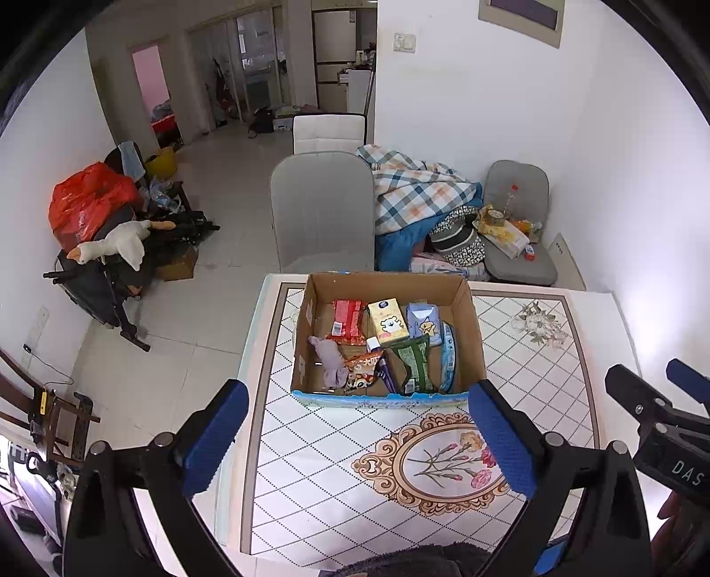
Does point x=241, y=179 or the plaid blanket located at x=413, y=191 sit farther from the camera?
Point x=241, y=179.
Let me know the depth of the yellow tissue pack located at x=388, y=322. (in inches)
The depth is 22.6 inches.
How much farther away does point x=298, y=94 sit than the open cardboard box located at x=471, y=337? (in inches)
The gap is 99.0 inches.
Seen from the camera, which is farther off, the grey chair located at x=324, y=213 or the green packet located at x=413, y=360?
That's the grey chair.
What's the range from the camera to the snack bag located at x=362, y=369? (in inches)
It's 20.0 inches away.
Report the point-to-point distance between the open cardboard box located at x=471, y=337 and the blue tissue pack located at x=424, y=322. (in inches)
It's about 4.6 inches.
